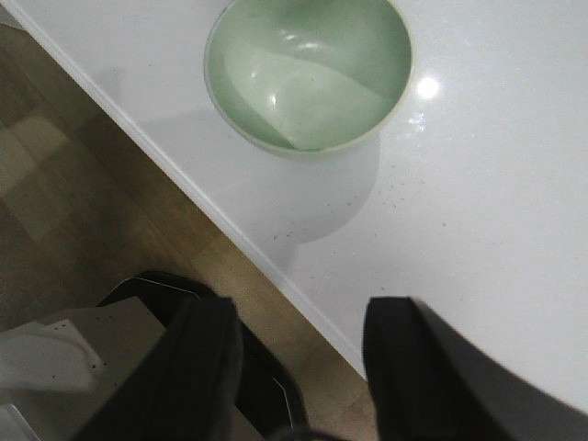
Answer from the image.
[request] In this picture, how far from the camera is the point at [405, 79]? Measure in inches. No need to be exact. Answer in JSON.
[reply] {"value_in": 11}
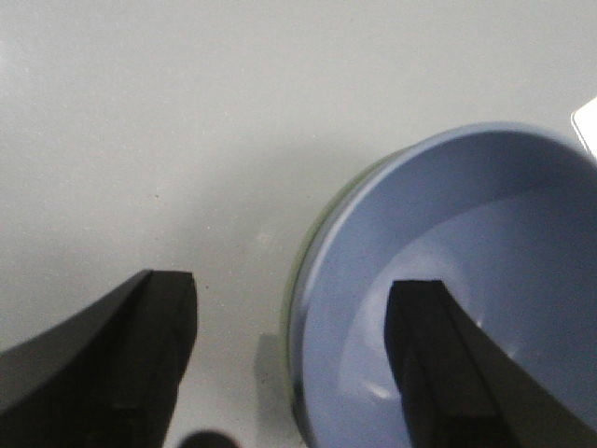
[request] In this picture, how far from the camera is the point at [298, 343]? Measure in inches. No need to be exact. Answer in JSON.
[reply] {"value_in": 5}
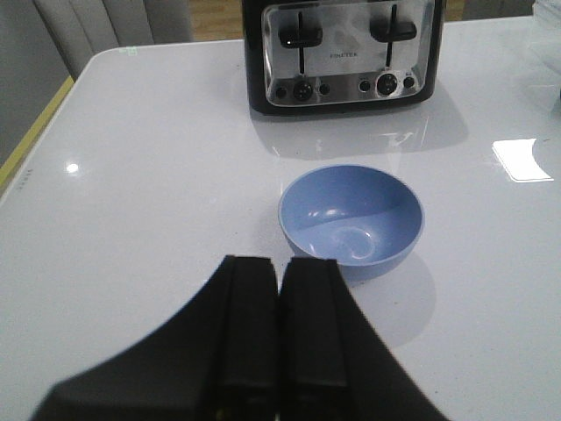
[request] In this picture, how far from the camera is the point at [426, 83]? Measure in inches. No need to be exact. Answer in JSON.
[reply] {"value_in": 23}
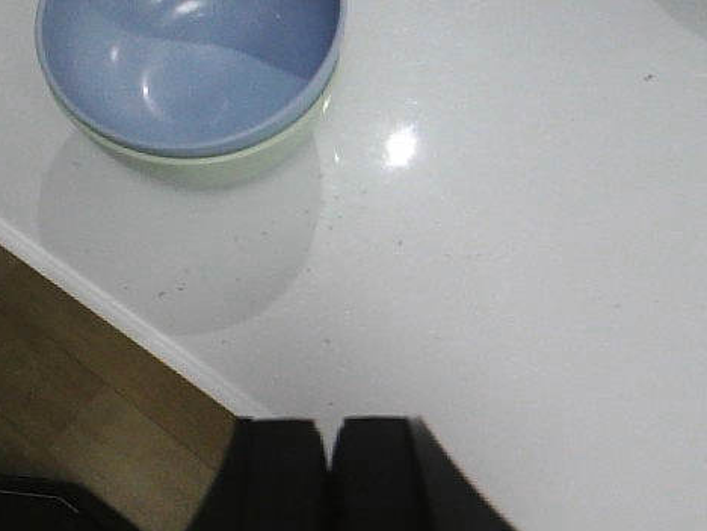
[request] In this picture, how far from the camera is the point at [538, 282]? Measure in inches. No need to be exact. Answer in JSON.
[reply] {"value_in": 14}
